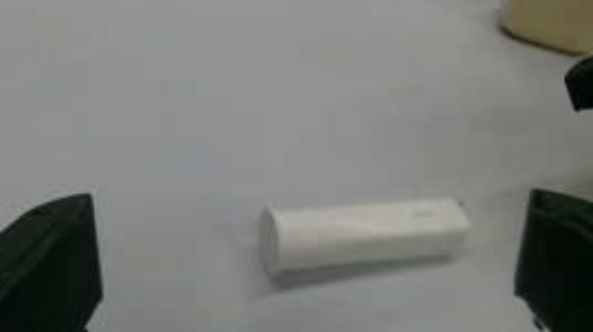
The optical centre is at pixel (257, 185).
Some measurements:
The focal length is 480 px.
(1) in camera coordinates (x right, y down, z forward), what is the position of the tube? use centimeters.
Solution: (4.3, 2.1, 19.3)
